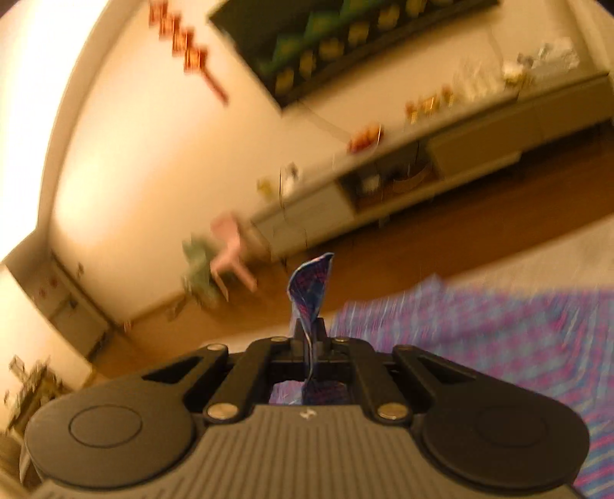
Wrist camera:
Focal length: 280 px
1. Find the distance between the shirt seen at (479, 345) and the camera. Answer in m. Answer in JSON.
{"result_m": 0.26}
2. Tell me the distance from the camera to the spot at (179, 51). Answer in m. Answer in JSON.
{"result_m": 1.50}
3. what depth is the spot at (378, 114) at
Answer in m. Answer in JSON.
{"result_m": 1.47}
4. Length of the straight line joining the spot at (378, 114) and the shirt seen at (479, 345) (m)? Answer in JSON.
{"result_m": 1.55}
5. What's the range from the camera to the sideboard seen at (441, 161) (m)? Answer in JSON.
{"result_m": 1.19}
